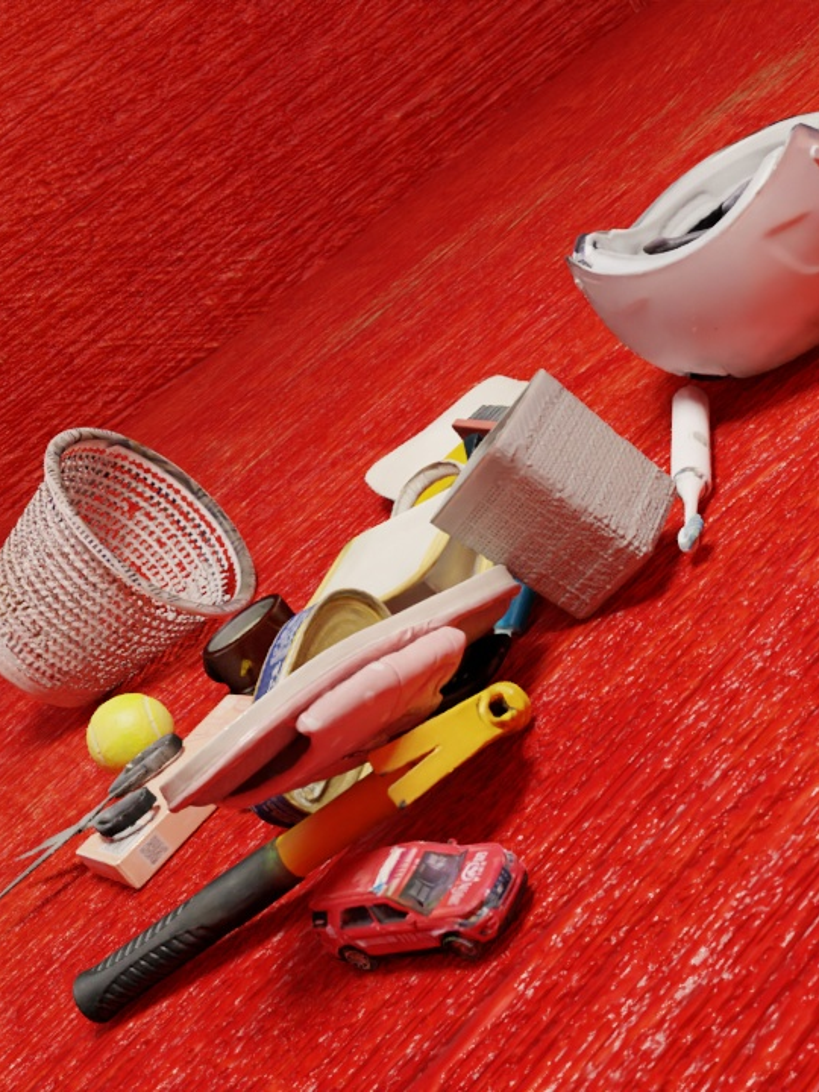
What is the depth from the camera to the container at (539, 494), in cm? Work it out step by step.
Edges: (483, 442), (647, 561)
Actual span across the view ≈ 12.3 cm
Span in the image = √((647 - 483)² + (561 - 442)²) = 203 px
Focal length ≈ 1390 px
Distance = focal length · actual span / span in the image = 1390 · 12.3 / 203 = 84.2 cm
